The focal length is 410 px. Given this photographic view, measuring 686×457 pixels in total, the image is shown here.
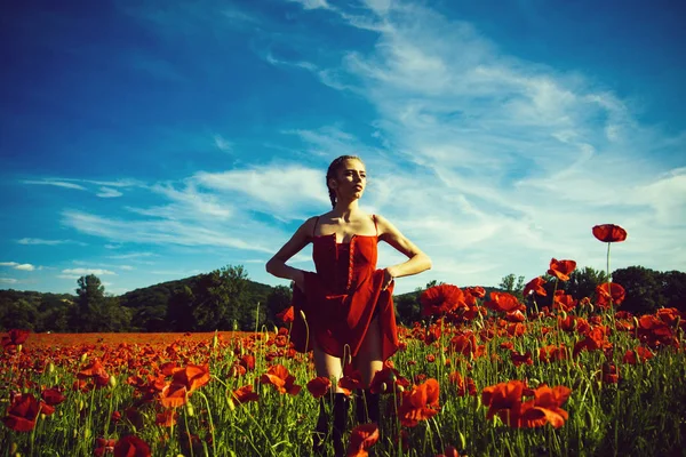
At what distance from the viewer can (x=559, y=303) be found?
3.39 meters

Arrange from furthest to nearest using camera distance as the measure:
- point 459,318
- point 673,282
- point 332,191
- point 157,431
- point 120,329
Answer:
1. point 120,329
2. point 673,282
3. point 332,191
4. point 459,318
5. point 157,431

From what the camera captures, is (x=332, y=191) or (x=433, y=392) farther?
(x=332, y=191)

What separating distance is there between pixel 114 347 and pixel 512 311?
739 cm

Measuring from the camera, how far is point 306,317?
2.59 m

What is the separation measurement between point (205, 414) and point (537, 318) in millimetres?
3198

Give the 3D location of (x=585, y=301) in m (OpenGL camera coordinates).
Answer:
(2.70, -0.81, -4.52)

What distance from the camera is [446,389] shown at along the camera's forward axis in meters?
2.45

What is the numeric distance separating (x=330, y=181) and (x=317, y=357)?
122 cm

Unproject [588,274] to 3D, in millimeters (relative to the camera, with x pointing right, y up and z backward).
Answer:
(18191, -3435, -30109)

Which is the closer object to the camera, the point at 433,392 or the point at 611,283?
the point at 433,392

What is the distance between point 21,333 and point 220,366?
1.58m

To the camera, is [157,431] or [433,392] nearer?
[433,392]

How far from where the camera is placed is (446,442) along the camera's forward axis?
2.02 metres

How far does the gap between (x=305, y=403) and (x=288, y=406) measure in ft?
1.65

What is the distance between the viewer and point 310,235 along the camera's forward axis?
2.85 meters

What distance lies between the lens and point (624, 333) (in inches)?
151

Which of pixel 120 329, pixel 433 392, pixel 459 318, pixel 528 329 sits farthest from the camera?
pixel 120 329

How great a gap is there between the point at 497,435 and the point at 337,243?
4.49ft

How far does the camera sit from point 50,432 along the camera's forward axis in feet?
8.69

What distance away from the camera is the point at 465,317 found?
2588mm

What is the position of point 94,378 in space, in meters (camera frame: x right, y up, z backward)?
(-1.46, -0.88, -2.38)

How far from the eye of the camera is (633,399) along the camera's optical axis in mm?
2186
